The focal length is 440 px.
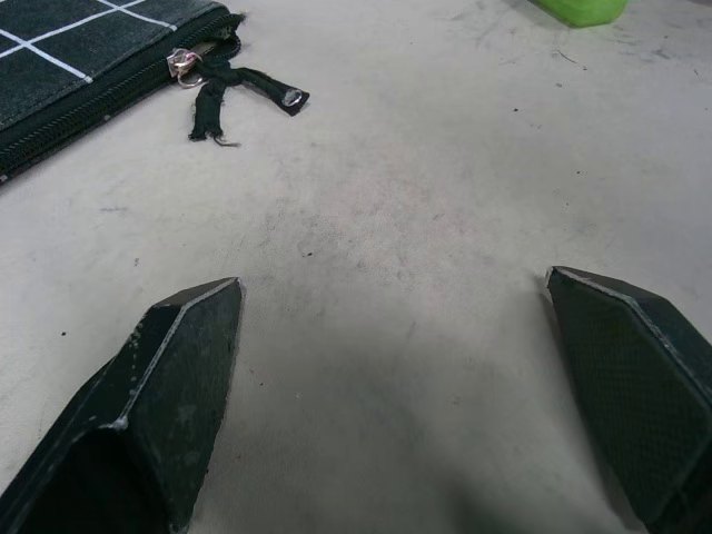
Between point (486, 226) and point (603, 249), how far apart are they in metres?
0.029

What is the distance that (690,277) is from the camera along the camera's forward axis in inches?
4.12

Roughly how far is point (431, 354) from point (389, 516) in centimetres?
3.3

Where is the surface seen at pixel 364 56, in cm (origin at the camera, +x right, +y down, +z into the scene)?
(0.3, -8.4, 17.3)

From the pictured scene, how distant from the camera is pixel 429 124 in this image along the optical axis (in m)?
0.146

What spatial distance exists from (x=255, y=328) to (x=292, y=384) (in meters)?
0.016

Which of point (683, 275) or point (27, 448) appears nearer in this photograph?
point (27, 448)

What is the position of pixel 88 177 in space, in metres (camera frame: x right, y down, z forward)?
(-0.082, -0.029, 0.135)

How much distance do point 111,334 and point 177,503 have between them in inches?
1.89

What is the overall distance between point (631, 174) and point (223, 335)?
12.4cm

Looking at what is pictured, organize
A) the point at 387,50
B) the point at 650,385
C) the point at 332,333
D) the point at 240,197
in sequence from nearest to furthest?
1. the point at 650,385
2. the point at 332,333
3. the point at 240,197
4. the point at 387,50

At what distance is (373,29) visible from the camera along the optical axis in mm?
186

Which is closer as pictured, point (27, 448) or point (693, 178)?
point (27, 448)

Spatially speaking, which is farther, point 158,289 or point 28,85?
point 28,85

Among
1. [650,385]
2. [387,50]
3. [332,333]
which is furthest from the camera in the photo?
[387,50]

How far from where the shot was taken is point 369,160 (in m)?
0.134

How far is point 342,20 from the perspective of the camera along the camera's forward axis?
0.192 metres

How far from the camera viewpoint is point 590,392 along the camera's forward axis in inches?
3.18

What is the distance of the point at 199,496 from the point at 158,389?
0.027 metres

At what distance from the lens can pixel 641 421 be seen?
6.8 cm

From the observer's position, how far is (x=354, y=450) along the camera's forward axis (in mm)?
85

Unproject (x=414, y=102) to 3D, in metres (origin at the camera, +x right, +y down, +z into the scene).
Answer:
(0.020, -0.058, 0.154)

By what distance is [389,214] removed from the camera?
0.397ft
